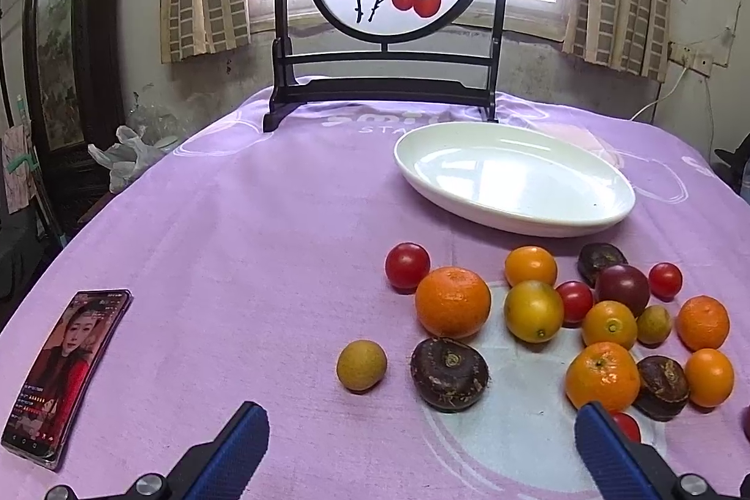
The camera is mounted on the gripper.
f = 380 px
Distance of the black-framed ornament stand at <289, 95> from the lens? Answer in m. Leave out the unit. 0.540
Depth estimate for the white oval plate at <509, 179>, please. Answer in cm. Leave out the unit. 38.7
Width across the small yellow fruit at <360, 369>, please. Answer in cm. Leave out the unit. 2.8
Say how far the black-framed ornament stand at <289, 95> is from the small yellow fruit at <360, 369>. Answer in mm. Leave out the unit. 552
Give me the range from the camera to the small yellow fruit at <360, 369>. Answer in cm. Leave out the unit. 19.0
